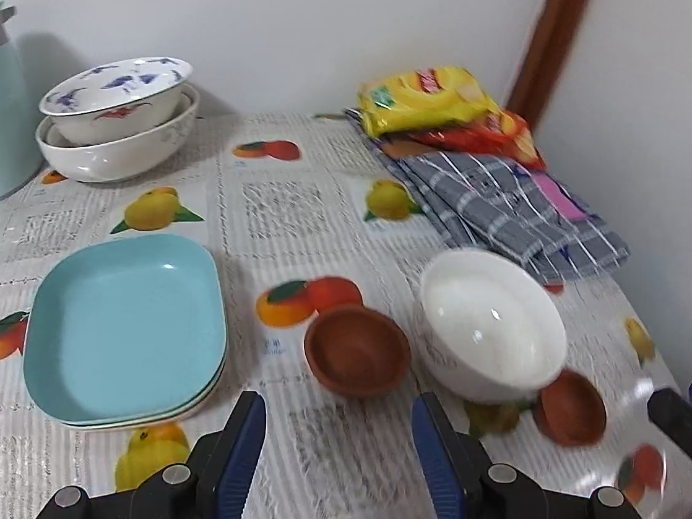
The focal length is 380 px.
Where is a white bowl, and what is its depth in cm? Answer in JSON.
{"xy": [494, 343], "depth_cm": 30.5}
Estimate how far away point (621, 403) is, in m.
0.29
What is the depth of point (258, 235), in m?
0.34
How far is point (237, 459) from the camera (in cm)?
8.6
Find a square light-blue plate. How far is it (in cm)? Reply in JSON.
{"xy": [126, 334], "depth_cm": 24.0}
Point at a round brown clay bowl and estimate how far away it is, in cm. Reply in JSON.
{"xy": [356, 351], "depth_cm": 27.2}
